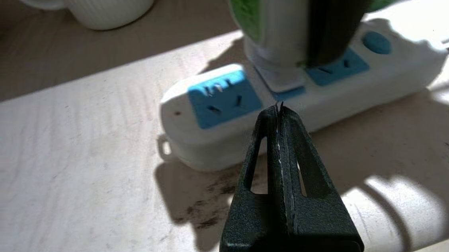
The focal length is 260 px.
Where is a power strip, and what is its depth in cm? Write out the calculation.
Position in the image: (223, 108)
Opposite edges: (166, 136), (444, 48)
Size in the image = sqrt((444 - 166)^2 + (136 - 48)^2) = 292 px
Real size ≈ 16.9 cm
Distance from the camera = focal length * real size / size in the image = 260 * 16.9 / 292 = 15.0 cm
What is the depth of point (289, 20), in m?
0.095
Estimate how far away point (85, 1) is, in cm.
26.2
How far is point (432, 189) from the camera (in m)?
0.146
